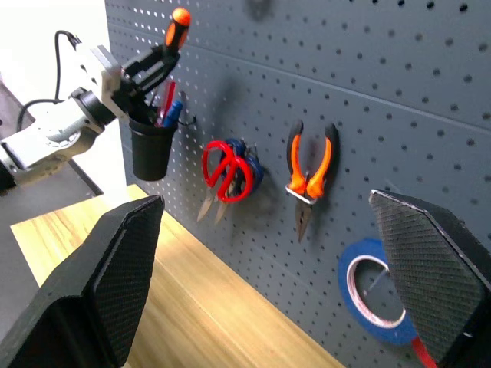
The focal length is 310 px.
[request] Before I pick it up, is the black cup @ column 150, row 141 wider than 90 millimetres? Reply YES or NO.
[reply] NO
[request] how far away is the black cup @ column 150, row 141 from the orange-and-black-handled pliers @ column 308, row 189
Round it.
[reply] Looks like 0.26 metres.
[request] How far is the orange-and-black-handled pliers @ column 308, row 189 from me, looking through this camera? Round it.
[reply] Estimated at 0.37 metres.
